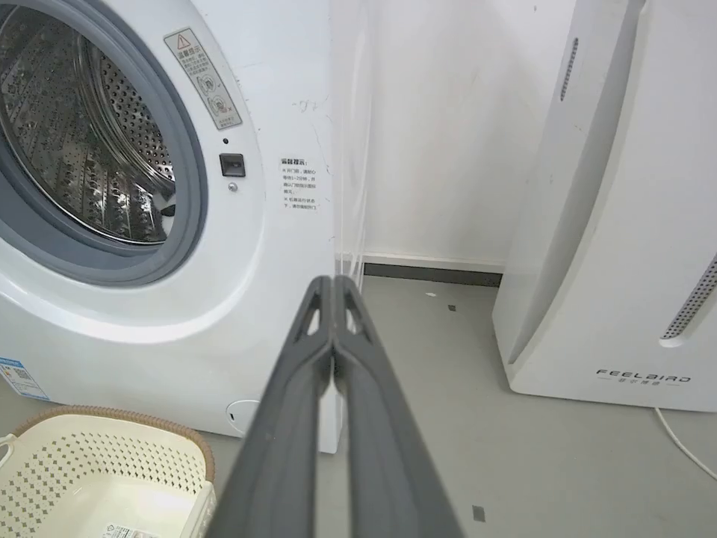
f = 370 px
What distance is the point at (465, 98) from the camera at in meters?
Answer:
0.731 metres
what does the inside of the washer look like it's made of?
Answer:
Shiny perforated metal, likely stainless steel
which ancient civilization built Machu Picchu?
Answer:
The Inca
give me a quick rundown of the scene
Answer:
A white front-loading machine stands on the left with its round opening exposed, and a cream basket sits on the floor in front of it. On the right is a white appliance with a cable running from it. A dark gripper points into the middle, over a grey floor with a white wall behind.
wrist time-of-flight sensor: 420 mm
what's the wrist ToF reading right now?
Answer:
The wrist time-of-flight sensor reads 420 mm.
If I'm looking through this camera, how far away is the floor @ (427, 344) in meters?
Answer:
0.807 metres
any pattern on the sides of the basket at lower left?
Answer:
Its sides are covered in rows of small holes.
